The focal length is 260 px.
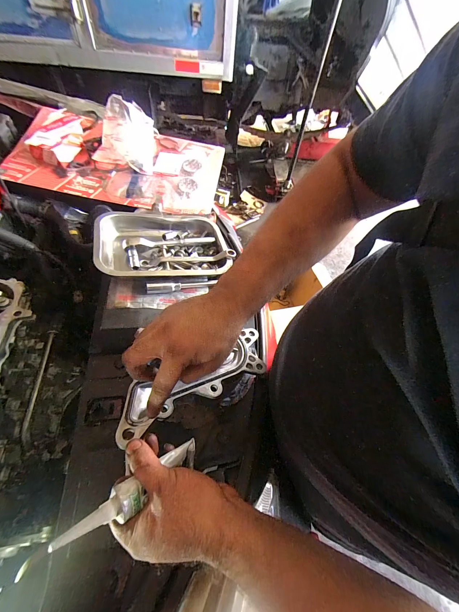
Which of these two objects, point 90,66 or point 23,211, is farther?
point 90,66

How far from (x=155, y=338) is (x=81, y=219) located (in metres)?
0.568

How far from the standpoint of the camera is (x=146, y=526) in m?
0.208

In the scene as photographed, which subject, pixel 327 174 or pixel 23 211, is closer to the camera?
pixel 327 174

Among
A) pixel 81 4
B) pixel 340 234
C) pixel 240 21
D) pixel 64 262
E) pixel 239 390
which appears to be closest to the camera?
pixel 340 234

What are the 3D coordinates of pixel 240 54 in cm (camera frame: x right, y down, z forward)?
(7.6, -172.5, 180.4)

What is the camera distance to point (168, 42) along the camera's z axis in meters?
1.652

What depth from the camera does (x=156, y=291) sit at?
0.481m

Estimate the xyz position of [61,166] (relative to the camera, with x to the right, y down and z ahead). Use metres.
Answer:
(-0.433, -0.358, 0.669)

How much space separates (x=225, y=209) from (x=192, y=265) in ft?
6.183

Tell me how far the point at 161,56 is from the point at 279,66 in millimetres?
1009

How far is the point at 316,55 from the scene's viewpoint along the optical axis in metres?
2.078

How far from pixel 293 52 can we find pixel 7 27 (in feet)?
6.408

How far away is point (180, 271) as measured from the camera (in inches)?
18.85

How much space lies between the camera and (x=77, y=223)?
658mm

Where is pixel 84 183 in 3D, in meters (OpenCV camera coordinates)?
(-0.376, -0.316, 0.671)

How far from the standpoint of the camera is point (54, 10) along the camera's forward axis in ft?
5.034

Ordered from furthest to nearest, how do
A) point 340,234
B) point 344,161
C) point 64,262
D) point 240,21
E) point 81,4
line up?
point 240,21, point 81,4, point 64,262, point 340,234, point 344,161

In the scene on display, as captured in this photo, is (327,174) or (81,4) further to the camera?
(81,4)

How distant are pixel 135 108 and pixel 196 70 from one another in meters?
1.480

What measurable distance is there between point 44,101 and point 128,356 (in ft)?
3.142

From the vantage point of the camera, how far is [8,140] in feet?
2.334

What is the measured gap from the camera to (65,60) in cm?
173.1
